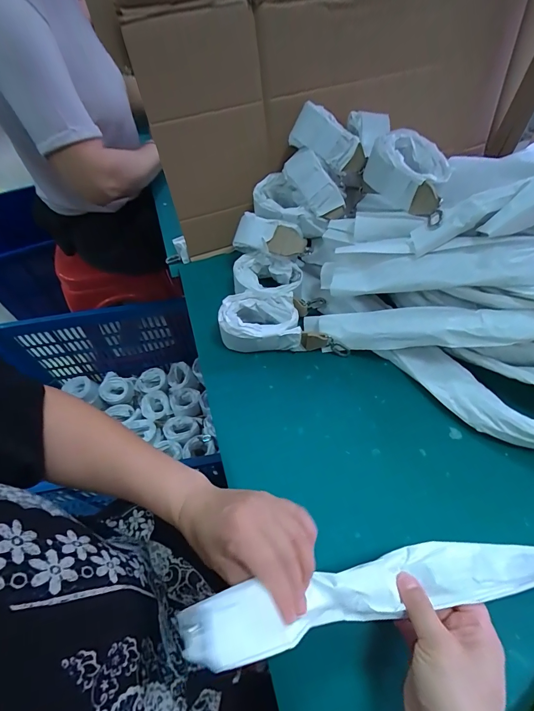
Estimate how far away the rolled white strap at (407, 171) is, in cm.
44.5
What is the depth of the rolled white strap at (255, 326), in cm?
47.7
